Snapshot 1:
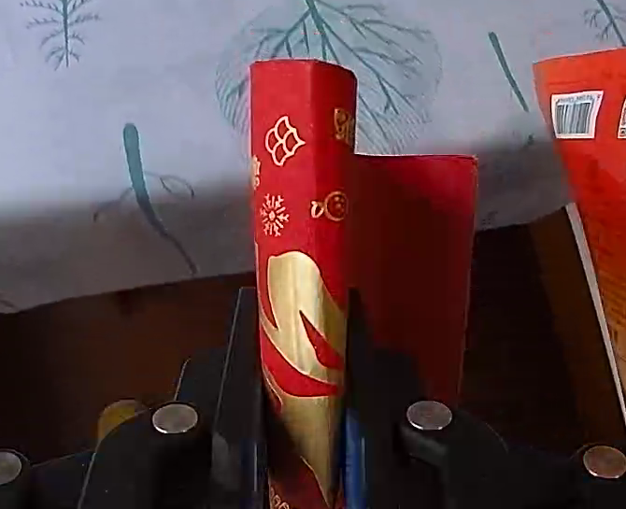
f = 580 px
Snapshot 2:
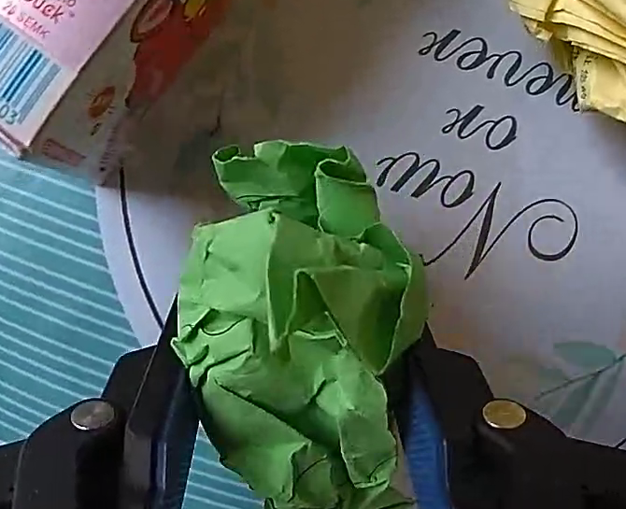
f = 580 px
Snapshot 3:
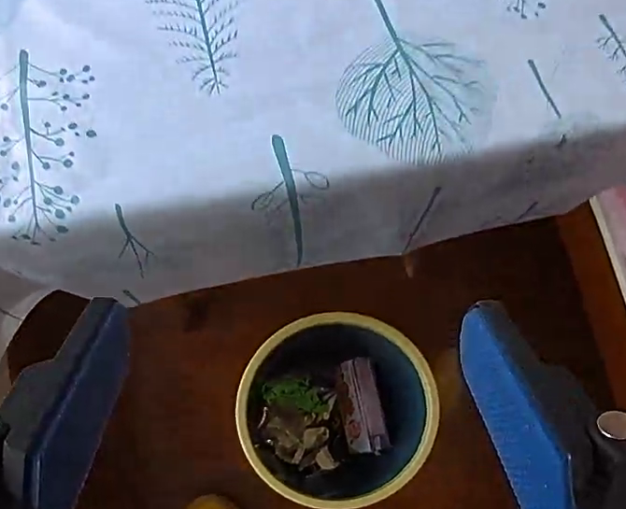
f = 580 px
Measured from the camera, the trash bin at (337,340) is 29 inches away.
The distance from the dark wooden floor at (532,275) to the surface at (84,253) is 33 inches.
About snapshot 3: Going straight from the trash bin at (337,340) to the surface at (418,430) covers 6 inches.
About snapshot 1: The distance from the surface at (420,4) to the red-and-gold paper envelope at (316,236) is 8 inches.
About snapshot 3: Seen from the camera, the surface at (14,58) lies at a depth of 12 inches.
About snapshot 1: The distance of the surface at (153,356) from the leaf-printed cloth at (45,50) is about 26 inches.
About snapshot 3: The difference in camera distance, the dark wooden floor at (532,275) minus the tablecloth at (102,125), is 26 inches.
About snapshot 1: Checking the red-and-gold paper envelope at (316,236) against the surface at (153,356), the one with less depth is the red-and-gold paper envelope at (316,236).
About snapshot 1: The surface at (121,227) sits 8 inches from the camera.
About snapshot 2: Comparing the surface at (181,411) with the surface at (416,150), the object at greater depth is the surface at (416,150).
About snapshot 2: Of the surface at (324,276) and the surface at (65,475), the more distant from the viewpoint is the surface at (324,276).
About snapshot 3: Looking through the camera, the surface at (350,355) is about 31 inches away.
